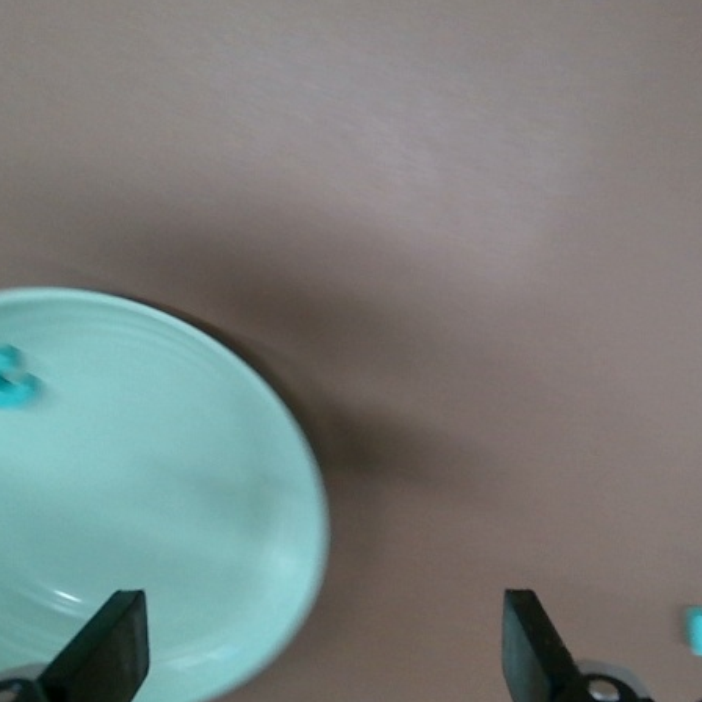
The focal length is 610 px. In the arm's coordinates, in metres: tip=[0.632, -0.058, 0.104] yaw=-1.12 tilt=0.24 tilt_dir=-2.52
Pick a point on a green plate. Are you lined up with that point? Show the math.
Green plate: at (152, 469)
Where the gripper would land: (330, 432)
Gap right in the image: about -0.079 m
Gap up in the image: about -0.012 m
Image right, in the arm's axes = (cos(yaw), sin(yaw)) = (cos(-1.12), sin(-1.12)) = (0.436, -0.900)
Image up, in the arm's axes = (-sin(yaw), cos(yaw)) = (0.900, 0.436)
Move = gap right * image right + gap up * image up = -0.079 * (0.436, -0.900) + (-0.012) * (0.900, 0.436) = (-0.045, 0.066) m
Target = tip + move = (0.632, -0.058) + (-0.045, 0.066) = (0.587, 0.008) m
Length of the move = sqrt((-0.045)^2 + 0.066^2) = 0.080 m
Lined up (within 0.02 m)? 0.080 >= 0.02, so no
